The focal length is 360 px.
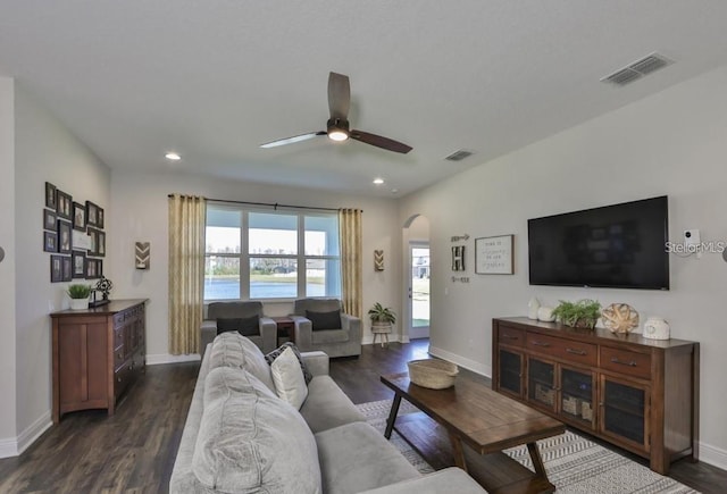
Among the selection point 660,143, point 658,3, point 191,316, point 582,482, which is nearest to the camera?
point 658,3

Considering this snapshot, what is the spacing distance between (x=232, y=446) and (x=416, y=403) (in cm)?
179

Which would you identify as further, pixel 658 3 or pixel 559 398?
pixel 559 398

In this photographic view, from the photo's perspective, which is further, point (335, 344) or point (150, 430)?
point (335, 344)

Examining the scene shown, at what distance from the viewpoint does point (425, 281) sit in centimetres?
752

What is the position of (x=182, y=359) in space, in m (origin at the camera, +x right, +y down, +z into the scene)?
(-2.73, 1.70, 5.50)

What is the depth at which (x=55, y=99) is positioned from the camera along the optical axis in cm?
310

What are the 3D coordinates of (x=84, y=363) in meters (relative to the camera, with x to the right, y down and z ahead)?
(-2.63, 1.11, 3.45)

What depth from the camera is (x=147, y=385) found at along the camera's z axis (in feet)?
14.3

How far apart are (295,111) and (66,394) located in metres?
3.37

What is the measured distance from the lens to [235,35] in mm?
2254

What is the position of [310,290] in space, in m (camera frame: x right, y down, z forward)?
(-0.94, 0.77, 6.51)

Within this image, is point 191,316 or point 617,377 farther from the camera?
point 191,316

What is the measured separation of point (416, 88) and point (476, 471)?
9.17ft

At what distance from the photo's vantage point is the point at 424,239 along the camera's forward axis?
7.47 m

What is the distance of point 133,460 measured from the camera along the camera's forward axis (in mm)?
2686

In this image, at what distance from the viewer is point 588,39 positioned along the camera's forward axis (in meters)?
2.29

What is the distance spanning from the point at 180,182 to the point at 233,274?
1641 millimetres

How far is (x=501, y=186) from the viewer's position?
4652 mm

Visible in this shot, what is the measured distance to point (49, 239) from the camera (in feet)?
10.8

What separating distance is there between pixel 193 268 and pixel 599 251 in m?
5.24

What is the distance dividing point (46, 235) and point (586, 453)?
482cm

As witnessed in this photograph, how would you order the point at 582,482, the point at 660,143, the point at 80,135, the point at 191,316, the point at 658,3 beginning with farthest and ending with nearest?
1. the point at 191,316
2. the point at 80,135
3. the point at 660,143
4. the point at 582,482
5. the point at 658,3
